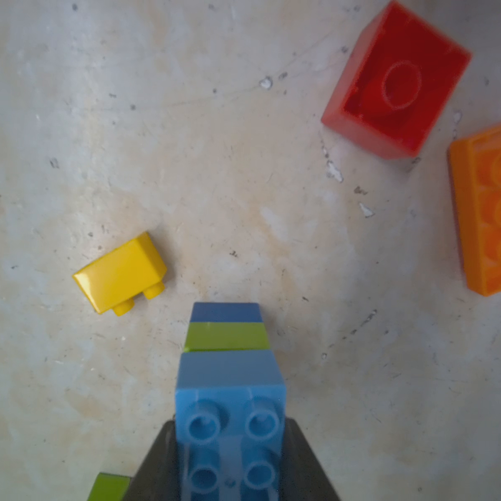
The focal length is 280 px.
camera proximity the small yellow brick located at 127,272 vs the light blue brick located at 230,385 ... the light blue brick
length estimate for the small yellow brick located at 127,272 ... 3cm
